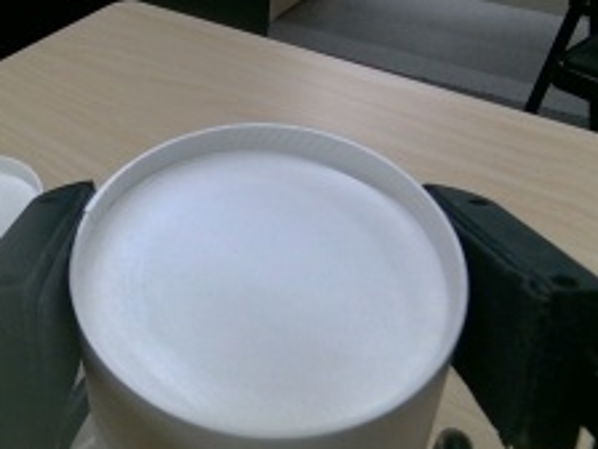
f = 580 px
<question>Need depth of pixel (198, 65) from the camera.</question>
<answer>That's 0.508 meters.</answer>
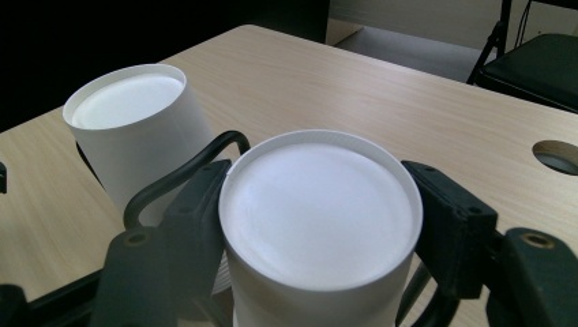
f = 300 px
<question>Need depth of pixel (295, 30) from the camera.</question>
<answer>That's 1.242 meters.</answer>
